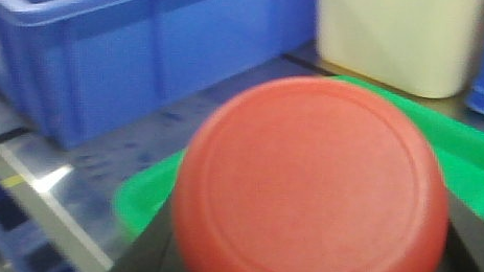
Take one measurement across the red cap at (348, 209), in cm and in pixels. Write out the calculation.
Actual span ≈ 4.1 cm
Edge pixels: (173, 209), (447, 209)
Span in the image = 447 − 173 = 274 px
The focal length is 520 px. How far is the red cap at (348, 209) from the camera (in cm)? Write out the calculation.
Depth = focal length × actual span ÷ span in the image = 520 × 4.1 ÷ 274 = 7.8 cm
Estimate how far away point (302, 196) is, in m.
0.073
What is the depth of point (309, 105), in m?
0.081
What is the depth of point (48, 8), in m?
0.470
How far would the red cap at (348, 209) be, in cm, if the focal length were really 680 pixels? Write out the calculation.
Depth = focal length × actual span ÷ span in the image = 680 × 4.1 ÷ 274 = 10.2 cm
